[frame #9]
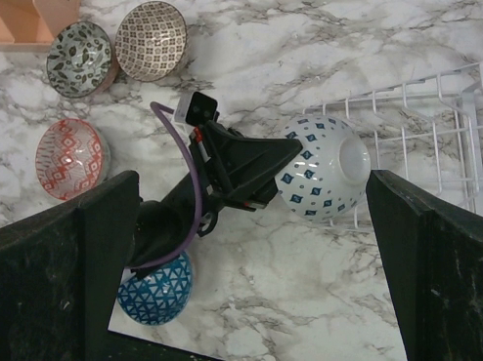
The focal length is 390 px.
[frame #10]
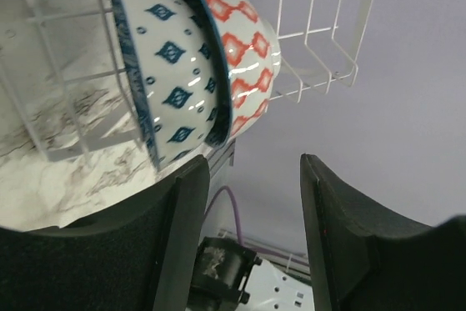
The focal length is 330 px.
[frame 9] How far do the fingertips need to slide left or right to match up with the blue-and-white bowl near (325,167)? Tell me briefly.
It's 6 centimetres to the right.
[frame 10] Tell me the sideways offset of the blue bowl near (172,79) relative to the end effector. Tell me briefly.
For the blue bowl near (172,79): 4 centimetres to the left.
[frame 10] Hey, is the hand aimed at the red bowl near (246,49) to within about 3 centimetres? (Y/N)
Y
